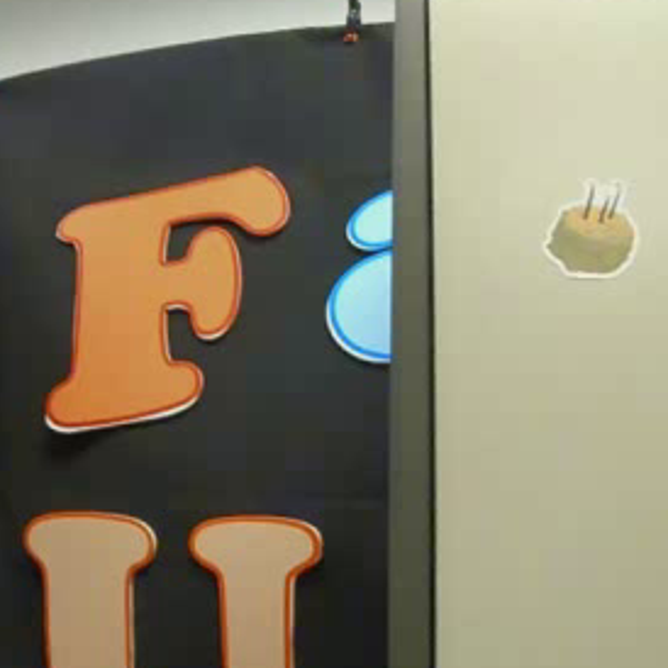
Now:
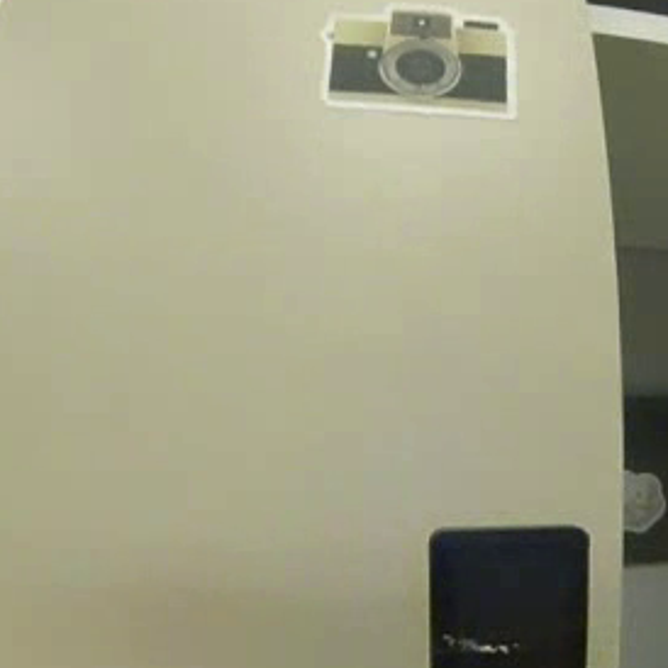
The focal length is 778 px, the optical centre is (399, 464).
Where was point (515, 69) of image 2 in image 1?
out of view
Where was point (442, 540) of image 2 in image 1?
out of view
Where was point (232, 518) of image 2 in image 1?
out of view
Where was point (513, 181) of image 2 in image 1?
out of view
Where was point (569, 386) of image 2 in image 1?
out of view
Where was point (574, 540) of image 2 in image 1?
out of view
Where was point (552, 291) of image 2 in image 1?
out of view
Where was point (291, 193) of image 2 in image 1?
out of view
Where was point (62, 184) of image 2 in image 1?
out of view
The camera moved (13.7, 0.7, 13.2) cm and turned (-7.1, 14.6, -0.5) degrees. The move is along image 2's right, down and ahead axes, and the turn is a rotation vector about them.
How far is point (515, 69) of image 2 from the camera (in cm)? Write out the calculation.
Same point in image 1: out of view, so can't triangulate
Estimated depth ≈ 17.4 cm
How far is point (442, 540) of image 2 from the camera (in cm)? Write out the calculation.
Same point in image 1: out of view, so can't triangulate
Estimated depth ≈ 13.5 cm
